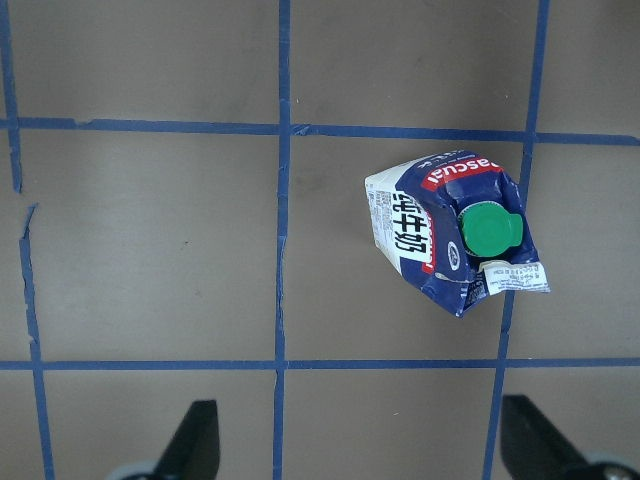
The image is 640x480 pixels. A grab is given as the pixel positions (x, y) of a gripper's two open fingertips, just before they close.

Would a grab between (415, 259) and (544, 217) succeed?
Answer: Yes

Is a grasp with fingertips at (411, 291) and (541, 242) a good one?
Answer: Yes

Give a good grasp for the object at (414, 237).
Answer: [[428, 306], [533, 203]]

